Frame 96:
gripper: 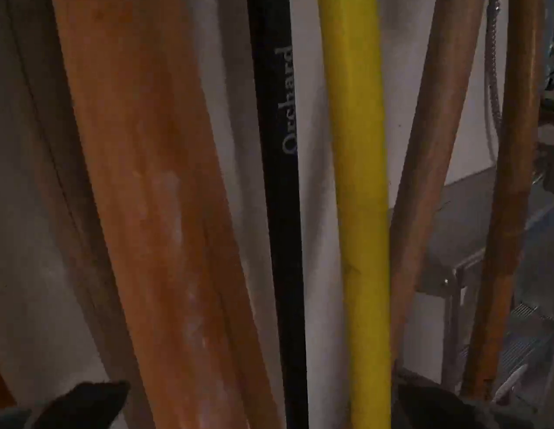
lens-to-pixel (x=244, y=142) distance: 0.373 meters.
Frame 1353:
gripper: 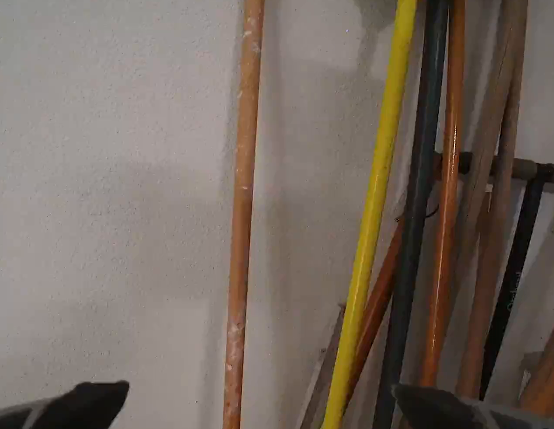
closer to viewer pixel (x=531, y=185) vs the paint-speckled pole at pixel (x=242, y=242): The paint-speckled pole at pixel (x=242, y=242).
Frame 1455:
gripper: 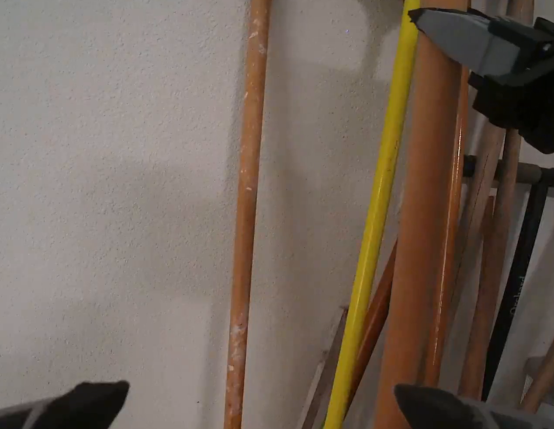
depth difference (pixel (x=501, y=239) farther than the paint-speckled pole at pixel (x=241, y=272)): 0.109 meters.
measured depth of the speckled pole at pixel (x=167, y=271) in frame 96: 0.166 meters.
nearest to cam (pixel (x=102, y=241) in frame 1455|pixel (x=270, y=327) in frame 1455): Pixel (x=102, y=241) in frame 1455.
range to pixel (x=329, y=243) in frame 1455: 0.666 meters.
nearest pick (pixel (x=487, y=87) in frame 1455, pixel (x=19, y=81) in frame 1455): Pixel (x=487, y=87) in frame 1455.
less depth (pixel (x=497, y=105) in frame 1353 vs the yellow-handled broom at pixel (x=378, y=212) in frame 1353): The yellow-handled broom at pixel (x=378, y=212) in frame 1353.
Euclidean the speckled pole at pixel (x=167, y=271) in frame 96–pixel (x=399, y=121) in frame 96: 0.402 meters.
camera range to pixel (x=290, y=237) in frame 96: 0.365 meters.
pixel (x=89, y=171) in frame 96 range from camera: 0.163 meters.
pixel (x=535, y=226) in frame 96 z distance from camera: 0.559 meters.
